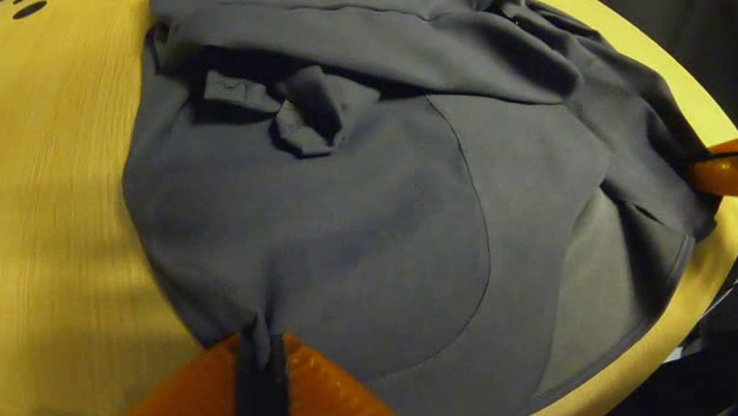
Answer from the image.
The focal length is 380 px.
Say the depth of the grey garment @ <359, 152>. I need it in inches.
Relative to the camera, the grey garment @ <359, 152> sits at a depth of 7.6 in.

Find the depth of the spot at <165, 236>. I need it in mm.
Seen from the camera, the spot at <165, 236> lies at a depth of 146 mm.

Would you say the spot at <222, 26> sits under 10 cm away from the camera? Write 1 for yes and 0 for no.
0

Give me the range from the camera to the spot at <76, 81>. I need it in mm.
The estimated depth of the spot at <76, 81> from the camera is 200 mm.

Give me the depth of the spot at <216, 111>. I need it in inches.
The spot at <216, 111> lies at roughly 7.6 in from the camera.

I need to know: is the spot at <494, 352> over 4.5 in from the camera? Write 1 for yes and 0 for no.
1

